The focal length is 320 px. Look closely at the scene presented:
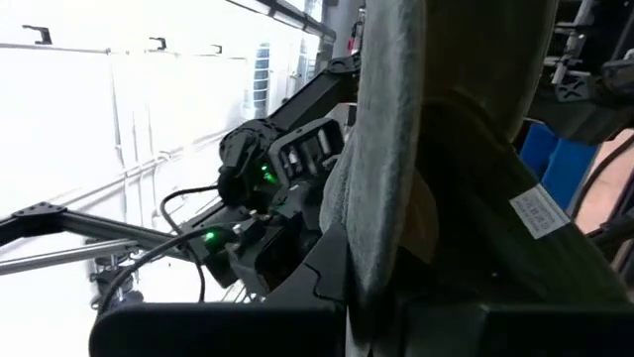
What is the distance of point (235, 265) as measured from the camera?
0.254 m

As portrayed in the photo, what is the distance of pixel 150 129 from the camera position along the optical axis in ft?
8.810

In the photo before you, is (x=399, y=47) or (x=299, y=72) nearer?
(x=399, y=47)

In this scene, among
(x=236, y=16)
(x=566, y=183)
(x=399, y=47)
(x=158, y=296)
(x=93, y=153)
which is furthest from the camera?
(x=236, y=16)

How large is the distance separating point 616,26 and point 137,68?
3.027 m

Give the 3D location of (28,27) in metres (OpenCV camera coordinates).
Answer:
(-1.547, -0.817, 1.692)

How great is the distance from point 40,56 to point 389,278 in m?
2.439

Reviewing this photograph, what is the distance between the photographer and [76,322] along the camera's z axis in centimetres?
229.2

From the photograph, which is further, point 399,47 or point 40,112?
point 40,112

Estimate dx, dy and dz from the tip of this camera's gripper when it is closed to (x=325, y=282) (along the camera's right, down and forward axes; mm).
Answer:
(-9, 2, -45)

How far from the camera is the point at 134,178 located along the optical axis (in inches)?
103.00

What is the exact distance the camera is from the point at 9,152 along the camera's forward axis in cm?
172.4

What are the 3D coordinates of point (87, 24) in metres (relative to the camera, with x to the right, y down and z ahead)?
(-1.454, -0.984, 1.993)

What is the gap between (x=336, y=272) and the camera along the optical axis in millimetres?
69

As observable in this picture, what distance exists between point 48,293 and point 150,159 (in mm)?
1179

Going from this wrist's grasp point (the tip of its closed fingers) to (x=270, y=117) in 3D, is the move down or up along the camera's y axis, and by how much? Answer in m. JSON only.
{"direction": "up", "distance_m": 0.097}

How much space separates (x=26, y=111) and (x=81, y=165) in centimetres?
47.4

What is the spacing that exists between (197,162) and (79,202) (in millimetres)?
1300

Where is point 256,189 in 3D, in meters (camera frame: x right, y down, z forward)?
(-0.063, 0.009, 0.326)

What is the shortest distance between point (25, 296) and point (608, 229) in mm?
2706

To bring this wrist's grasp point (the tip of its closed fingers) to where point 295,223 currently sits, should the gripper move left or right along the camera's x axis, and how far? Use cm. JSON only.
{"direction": "left", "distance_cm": 2.9}

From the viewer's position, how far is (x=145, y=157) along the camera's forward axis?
8.810 ft

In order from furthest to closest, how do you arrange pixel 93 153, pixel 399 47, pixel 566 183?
pixel 93 153, pixel 566 183, pixel 399 47

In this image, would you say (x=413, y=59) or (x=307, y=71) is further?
(x=307, y=71)

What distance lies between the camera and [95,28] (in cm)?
204.6

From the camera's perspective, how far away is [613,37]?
1.630 metres

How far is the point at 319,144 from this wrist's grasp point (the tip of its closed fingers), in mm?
139
